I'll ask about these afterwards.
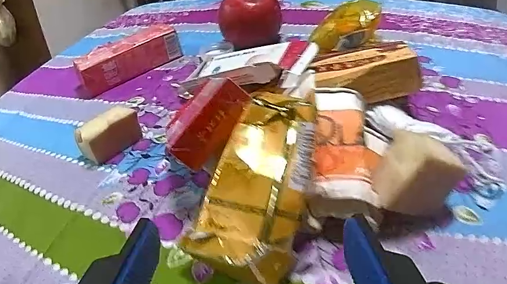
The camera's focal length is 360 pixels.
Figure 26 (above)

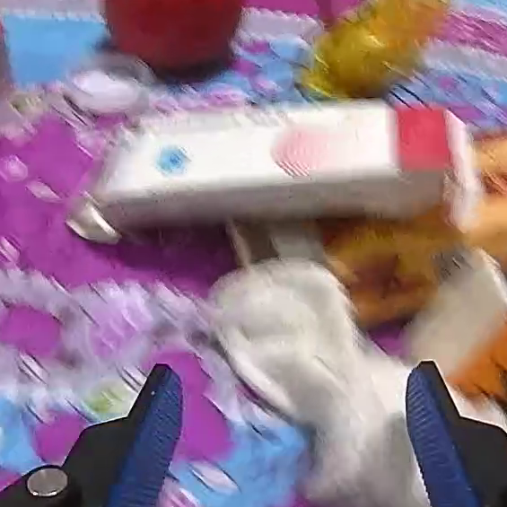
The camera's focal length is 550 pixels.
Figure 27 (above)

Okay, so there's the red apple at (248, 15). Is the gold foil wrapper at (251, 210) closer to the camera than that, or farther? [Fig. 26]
closer
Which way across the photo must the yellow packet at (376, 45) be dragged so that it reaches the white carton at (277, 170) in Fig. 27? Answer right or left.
left
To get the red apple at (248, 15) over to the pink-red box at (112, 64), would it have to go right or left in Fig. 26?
left
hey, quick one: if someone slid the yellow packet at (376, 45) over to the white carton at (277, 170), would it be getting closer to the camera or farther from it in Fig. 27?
closer
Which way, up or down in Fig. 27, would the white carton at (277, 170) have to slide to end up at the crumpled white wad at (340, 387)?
down
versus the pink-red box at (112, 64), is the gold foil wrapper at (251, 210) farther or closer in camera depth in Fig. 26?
closer
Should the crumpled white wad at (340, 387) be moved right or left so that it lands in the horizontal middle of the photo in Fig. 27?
left
